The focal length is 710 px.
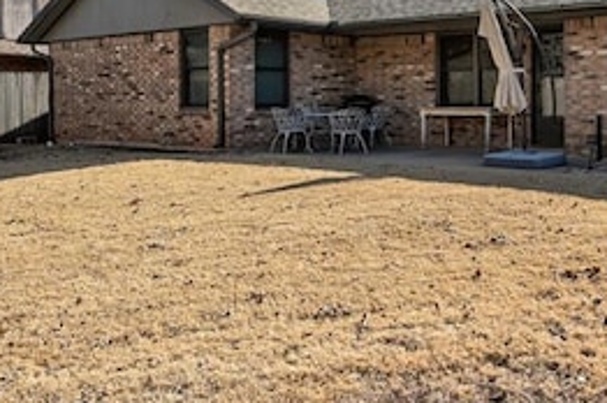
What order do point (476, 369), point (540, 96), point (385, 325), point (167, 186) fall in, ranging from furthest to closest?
point (540, 96) → point (167, 186) → point (385, 325) → point (476, 369)

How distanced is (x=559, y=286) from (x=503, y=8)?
7867 millimetres

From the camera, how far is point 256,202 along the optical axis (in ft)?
26.6

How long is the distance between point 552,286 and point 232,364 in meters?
2.11

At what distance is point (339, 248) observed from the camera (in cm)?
578

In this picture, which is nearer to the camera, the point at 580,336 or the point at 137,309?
the point at 580,336

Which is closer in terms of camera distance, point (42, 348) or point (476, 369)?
point (476, 369)

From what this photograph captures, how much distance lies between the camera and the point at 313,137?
1468 cm

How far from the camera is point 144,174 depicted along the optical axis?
436 inches

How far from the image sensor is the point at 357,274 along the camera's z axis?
5.05 meters

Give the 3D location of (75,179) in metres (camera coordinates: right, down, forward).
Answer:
(-3.21, -0.39, 10.94)

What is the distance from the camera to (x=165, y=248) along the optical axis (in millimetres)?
6171

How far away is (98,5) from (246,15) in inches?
199

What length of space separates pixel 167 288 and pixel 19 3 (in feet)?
70.4

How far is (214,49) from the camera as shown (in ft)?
46.7

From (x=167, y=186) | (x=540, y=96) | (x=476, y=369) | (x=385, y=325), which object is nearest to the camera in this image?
(x=476, y=369)

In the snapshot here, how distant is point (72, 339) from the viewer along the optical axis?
4.19m

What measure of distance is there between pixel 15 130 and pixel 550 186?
1408 centimetres

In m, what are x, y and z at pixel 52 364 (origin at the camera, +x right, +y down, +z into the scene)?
(-1.19, 0.76, 3.85)

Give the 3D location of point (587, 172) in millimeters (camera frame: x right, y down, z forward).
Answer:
(4038, -401, 9702)

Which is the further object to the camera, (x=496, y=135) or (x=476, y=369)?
(x=496, y=135)

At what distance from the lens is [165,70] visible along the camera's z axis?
15488 mm

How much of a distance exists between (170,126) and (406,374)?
12.8 meters
